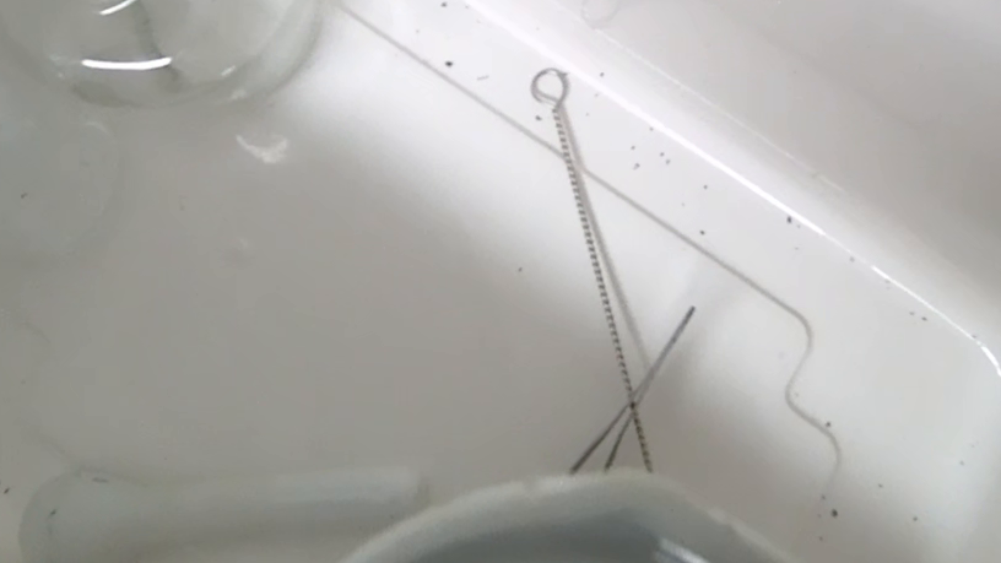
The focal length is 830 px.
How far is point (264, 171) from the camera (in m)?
0.234
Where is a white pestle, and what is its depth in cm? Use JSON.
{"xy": [95, 520], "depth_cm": 22.4}
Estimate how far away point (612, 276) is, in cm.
22.1
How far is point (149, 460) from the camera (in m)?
0.226
